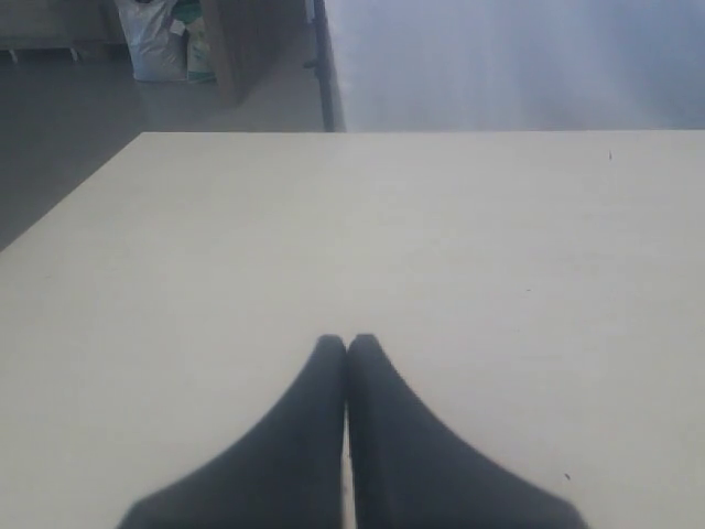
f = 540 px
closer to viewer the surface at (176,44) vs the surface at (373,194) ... surface at (373,194)
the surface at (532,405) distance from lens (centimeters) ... 32.4
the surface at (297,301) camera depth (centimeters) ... 41.6
